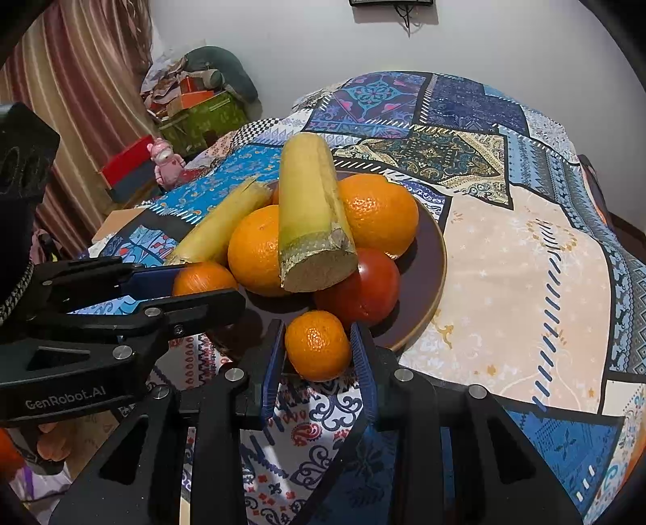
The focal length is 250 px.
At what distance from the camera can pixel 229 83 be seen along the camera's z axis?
1.158 m

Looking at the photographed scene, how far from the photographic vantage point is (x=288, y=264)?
9.5cm

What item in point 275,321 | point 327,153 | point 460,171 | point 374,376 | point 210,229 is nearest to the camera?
point 374,376

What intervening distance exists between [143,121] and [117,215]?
1.126 meters

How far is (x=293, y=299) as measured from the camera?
0.168 meters

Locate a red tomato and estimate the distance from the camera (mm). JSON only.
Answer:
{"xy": [363, 286], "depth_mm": 118}

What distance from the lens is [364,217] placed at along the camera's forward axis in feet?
0.453

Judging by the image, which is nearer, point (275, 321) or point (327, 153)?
point (275, 321)

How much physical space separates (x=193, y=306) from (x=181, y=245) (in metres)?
0.075

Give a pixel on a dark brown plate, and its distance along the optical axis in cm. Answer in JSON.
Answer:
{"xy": [438, 258], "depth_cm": 15.4}

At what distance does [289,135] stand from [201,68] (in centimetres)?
134.4

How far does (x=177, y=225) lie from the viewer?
257 millimetres

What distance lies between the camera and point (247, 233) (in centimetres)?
14.8

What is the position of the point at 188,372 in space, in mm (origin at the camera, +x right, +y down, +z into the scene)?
(-82, 67, 135)

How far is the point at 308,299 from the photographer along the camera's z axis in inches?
6.53

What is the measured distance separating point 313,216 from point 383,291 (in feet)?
0.168

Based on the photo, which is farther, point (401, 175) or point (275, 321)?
point (401, 175)

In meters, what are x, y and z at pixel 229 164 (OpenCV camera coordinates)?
(-0.169, -0.203, 0.440)

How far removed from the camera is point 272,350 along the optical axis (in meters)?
0.093
